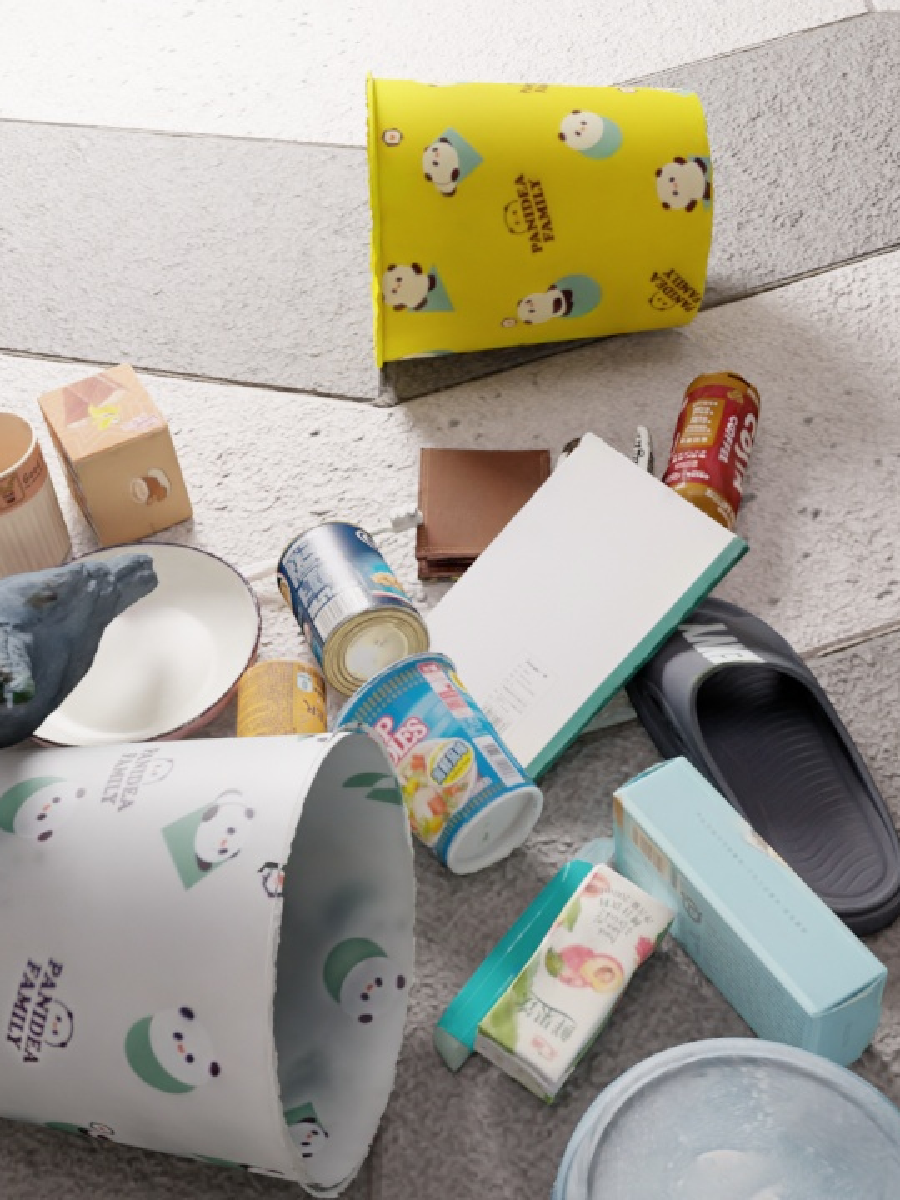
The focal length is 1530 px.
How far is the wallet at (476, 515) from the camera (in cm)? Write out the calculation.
Edge pixels: (419, 471), (551, 471)
Physical size ~ 9.7 cm
Size in pixels = 551 - 419 = 132 px
Depth = focal length * physical size / size in pixels = 1530 * 9.7 / 132 = 112.4 cm
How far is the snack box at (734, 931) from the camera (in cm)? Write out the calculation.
Edge pixels: (618, 787), (866, 1048)
Physical size ~ 19.6 cm
Size in pixels = sqrt((866 - 618)**2 + (1048 - 787)**2) = 360 px
Depth = focal length * physical size / size in pixels = 1530 * 19.6 / 360 = 83.3 cm
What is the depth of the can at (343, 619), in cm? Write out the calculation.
Edge pixels: (303, 532), (383, 670)
Physical size ~ 10.7 cm
Size in pixels = sqrt((383 - 303)**2 + (670 - 532)**2) = 160 px
Depth = focal length * physical size / size in pixels = 1530 * 10.7 / 160 = 102.3 cm
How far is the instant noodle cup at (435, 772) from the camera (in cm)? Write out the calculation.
Edge pixels: (378, 673), (510, 853)
Physical size ~ 13.5 cm
Size in pixels = sqrt((510 - 378)**2 + (853 - 673)**2) = 223 px
Depth = focal length * physical size / size in pixels = 1530 * 13.5 / 223 = 92.6 cm
